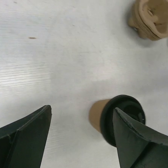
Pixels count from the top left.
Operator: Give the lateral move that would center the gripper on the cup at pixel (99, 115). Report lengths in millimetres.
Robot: right by 27 mm
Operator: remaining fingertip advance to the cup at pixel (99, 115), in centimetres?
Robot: 5.6 cm
